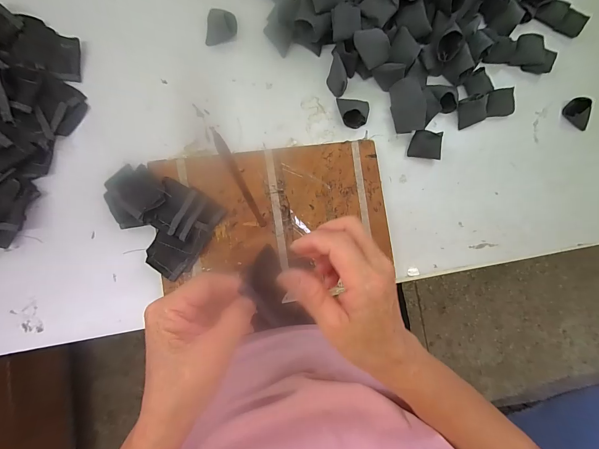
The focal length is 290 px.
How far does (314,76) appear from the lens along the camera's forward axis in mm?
388

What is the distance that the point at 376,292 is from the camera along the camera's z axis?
0.598 feet

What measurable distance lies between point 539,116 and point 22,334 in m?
0.704

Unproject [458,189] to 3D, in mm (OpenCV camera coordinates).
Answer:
(217, -48, 385)

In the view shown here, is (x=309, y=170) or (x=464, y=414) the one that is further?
(x=309, y=170)

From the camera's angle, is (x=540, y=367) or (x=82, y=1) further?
(x=540, y=367)

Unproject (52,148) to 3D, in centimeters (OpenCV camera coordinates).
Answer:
(-27.6, -8.4, 34.6)

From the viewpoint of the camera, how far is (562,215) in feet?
1.303

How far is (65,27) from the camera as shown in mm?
369

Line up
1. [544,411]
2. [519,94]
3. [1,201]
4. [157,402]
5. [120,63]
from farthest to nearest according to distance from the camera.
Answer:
[544,411], [519,94], [120,63], [1,201], [157,402]

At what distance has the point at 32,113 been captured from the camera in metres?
0.333

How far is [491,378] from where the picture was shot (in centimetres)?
110.0

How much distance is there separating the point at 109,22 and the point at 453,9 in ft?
1.385

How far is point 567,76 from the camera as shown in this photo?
415mm

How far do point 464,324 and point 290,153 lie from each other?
1130 millimetres

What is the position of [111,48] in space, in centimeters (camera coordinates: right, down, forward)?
(-22.5, -21.1, 37.2)

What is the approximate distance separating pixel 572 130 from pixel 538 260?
106.8 centimetres

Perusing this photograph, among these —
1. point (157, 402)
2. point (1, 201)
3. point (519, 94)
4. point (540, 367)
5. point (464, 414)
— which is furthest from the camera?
point (540, 367)

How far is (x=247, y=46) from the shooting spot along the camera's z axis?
386 millimetres

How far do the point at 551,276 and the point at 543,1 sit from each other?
3.856ft

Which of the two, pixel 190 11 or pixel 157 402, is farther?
pixel 190 11

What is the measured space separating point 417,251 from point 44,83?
476 millimetres

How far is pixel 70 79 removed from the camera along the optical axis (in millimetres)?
360
